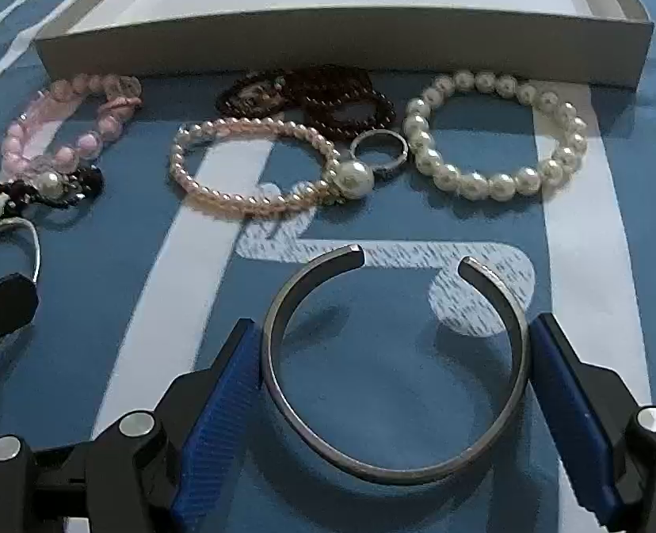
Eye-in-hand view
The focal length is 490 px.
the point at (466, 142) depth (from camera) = 17.3 cm.
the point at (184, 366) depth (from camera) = 14.1 cm.
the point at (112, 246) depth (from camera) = 17.2 cm.
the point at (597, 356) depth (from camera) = 11.9 cm.
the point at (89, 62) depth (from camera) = 23.0 cm.
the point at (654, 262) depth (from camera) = 13.0 cm.
